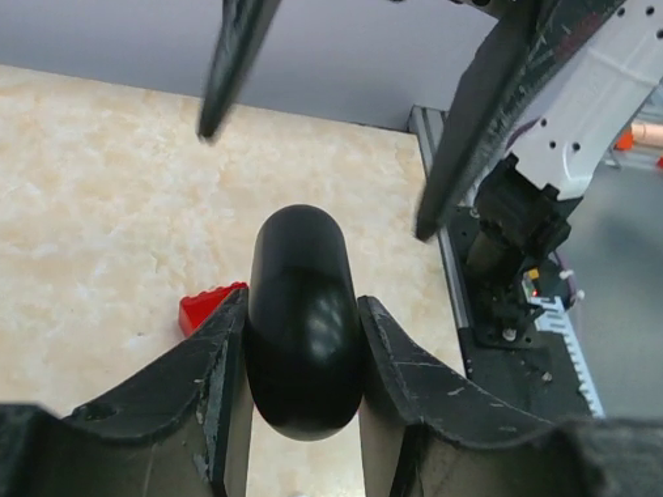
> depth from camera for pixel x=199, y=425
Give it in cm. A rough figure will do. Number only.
7
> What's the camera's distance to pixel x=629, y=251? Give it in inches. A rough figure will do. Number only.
28
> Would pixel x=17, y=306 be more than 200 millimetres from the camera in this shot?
yes
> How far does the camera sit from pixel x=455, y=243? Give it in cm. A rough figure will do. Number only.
65
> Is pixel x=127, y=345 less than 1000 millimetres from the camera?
yes
